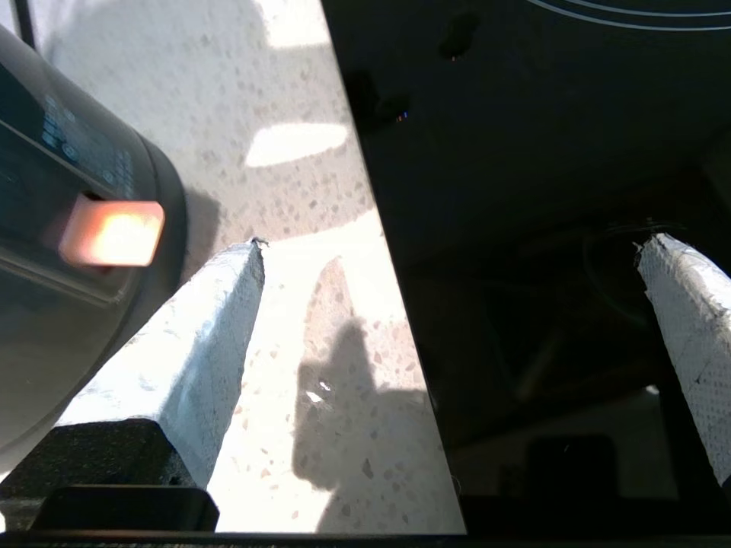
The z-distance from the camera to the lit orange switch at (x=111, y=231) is 14 centimetres.
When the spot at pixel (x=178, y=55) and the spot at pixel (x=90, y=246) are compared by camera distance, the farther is the spot at pixel (x=178, y=55).
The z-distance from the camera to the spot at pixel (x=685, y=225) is 12 centimetres.
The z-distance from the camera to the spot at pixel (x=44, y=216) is 13 centimetres.
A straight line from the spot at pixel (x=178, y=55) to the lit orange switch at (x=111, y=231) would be 11 centimetres long.
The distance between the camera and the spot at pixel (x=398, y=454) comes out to 13 centimetres.
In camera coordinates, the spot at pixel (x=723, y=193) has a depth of 12 centimetres.
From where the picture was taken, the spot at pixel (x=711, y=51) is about 14 centimetres away.
